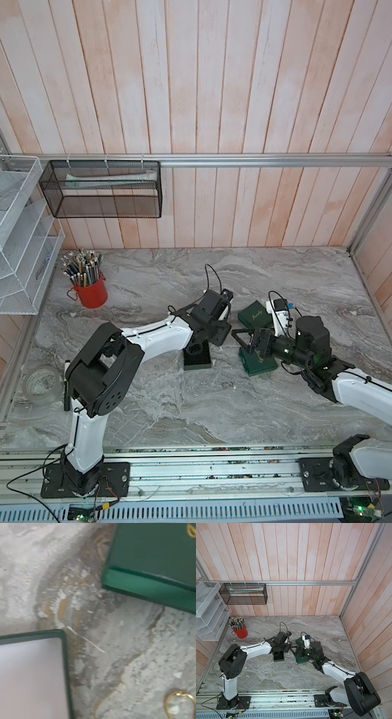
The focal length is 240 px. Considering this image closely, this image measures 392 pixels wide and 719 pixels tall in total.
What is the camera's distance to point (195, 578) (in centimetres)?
12.7

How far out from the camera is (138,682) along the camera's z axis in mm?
147

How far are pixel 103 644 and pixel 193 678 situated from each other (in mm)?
55

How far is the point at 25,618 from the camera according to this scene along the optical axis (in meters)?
0.145

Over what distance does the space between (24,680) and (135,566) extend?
3.35 inches

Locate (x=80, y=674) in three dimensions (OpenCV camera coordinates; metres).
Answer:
(-0.012, 0.030, 0.143)

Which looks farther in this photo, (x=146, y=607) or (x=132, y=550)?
(x=146, y=607)

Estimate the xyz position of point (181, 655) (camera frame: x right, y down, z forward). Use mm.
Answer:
(48, 20, 155)

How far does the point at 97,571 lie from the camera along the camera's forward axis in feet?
0.521

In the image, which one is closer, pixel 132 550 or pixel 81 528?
pixel 132 550

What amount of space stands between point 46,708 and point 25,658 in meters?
0.030

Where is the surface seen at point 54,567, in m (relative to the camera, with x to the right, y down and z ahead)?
(-0.029, -0.032, 0.155)

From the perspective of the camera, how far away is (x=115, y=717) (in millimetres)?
141

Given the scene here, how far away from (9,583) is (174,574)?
3.76 inches

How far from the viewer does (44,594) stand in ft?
0.493

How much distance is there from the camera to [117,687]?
145 millimetres

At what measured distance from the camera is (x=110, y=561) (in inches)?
4.88

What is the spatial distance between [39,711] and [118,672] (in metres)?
0.051

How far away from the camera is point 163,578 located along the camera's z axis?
12.5 centimetres

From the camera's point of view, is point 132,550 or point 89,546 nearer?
point 132,550

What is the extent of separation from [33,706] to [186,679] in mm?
91
